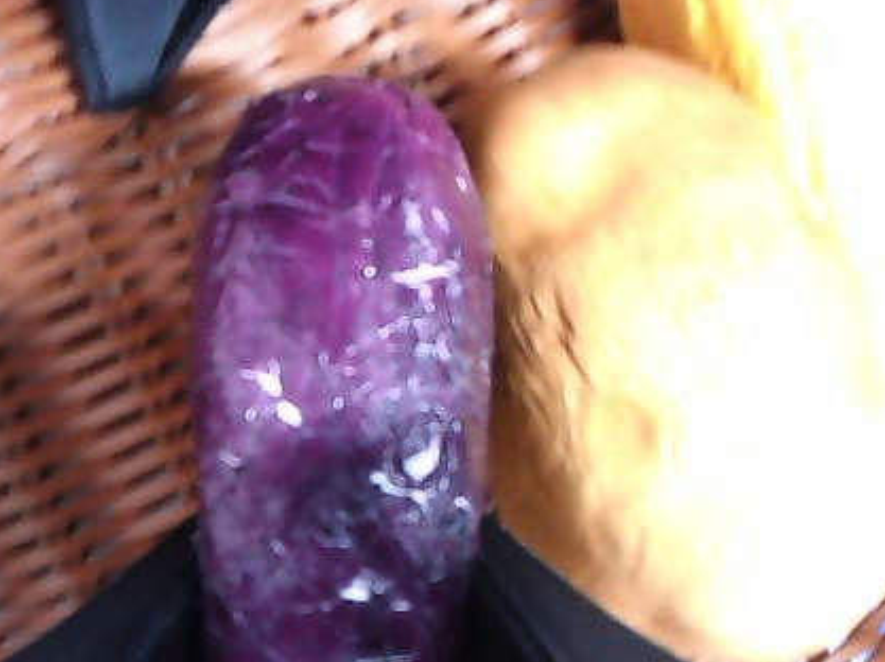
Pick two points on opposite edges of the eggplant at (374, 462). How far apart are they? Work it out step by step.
Real span ≈ 2.9 cm
Opposite edges: (200, 462), (484, 462)
Span in pixels = 484 - 200 = 284 px
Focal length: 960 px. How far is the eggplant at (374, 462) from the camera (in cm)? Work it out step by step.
Depth = focal length · real span / span in pixels = 960 · 2.9 / 284 = 9.8 cm
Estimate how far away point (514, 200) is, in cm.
14.0
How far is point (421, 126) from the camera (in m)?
0.097
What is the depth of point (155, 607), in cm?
9.7
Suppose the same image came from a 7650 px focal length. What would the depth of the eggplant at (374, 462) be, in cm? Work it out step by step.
Depth = focal length · real span / span in pixels = 7650 · 2.9 / 284 = 78.1 cm
